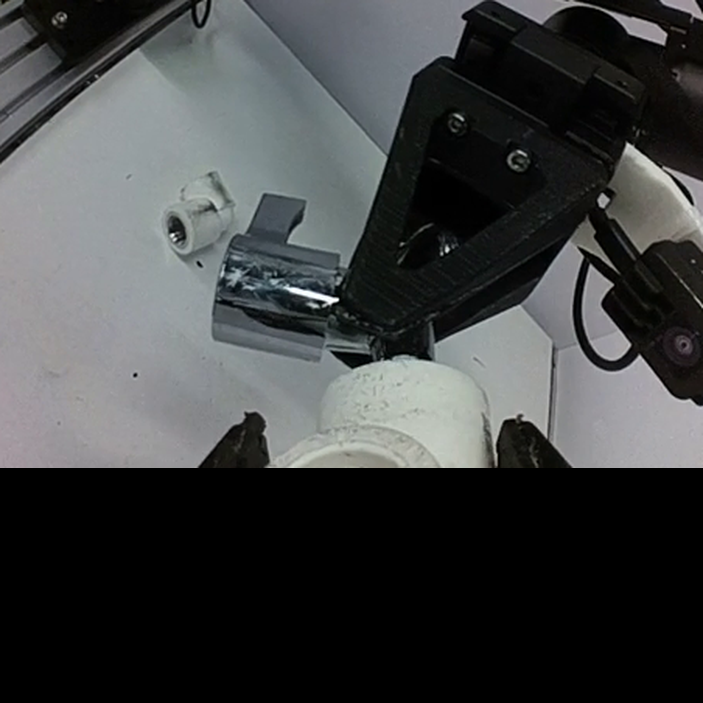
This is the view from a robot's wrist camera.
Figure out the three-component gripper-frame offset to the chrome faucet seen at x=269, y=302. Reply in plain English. 0.029m to the left, 0.006m up and 0.038m forward to get there.
